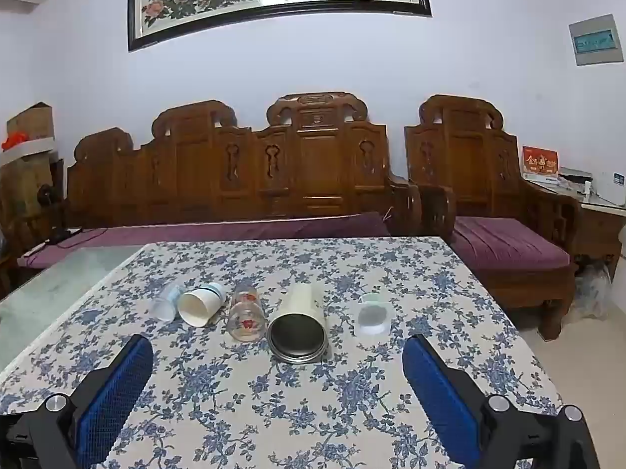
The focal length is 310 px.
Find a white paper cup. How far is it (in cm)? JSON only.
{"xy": [198, 304], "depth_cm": 54.7}
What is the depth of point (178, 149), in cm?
163.2
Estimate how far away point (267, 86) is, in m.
1.480
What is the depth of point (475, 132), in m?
1.307
